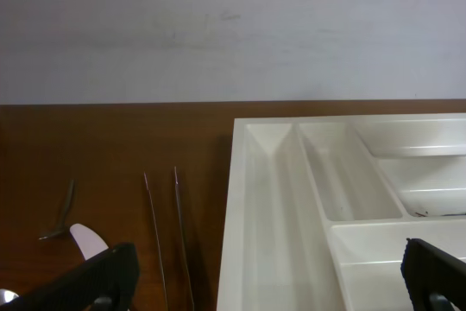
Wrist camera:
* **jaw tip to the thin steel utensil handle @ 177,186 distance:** 30.7 centimetres
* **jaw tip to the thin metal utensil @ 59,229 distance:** 32.6 centimetres
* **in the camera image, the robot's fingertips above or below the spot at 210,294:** above
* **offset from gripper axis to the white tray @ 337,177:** 8.9 centimetres right, 12.3 centimetres down
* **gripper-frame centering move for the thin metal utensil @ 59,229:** 23.9 centimetres left, 13.9 centimetres down
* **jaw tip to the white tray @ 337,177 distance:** 30.3 centimetres
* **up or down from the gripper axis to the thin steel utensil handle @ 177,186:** down
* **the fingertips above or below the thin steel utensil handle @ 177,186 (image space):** below
